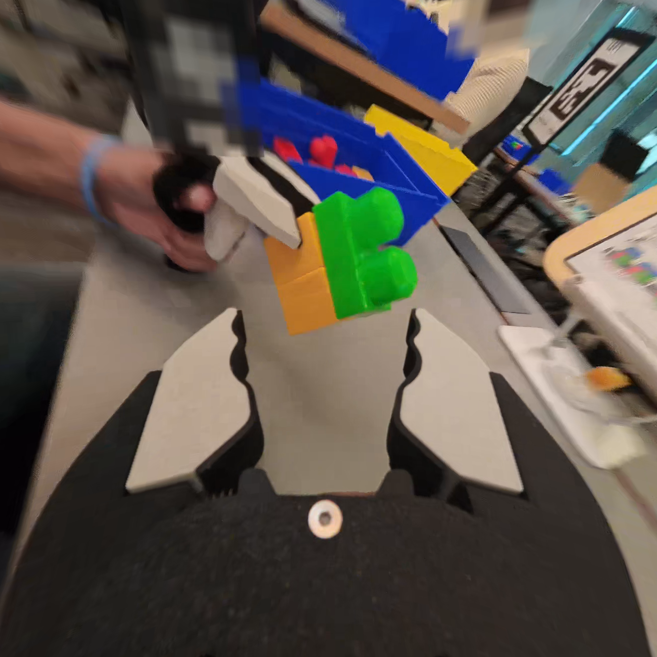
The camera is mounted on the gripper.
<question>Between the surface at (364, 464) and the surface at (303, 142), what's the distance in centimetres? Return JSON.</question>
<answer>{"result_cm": 50.4}</answer>
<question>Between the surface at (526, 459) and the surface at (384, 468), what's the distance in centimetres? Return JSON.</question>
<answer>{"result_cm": 20.1}</answer>
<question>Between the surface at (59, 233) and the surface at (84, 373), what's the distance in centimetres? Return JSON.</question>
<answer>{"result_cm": 123.7}</answer>
